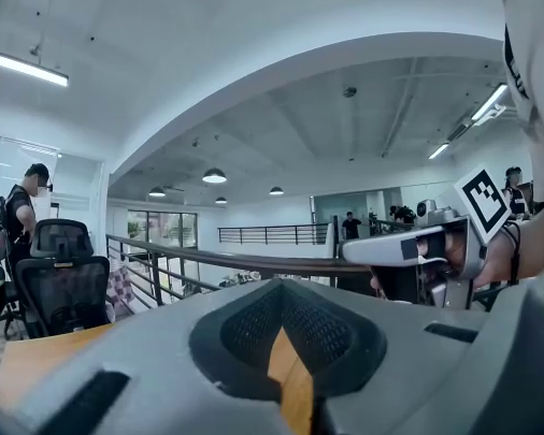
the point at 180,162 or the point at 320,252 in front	the point at 180,162
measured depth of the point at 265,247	23.0 ft
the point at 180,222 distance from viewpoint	21.6 ft
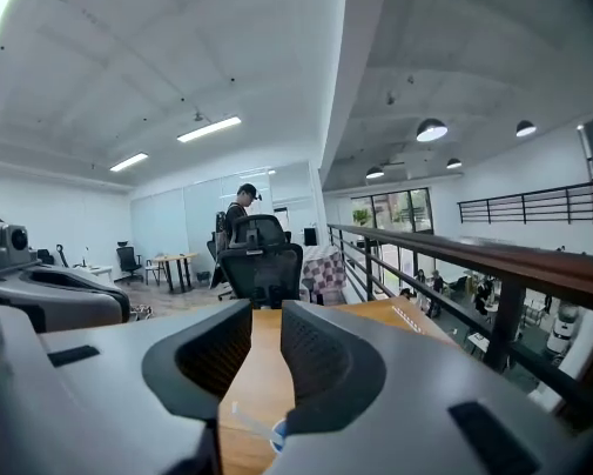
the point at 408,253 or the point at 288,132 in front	the point at 288,132
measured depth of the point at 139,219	12.8 ft
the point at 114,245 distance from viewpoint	11.5 ft
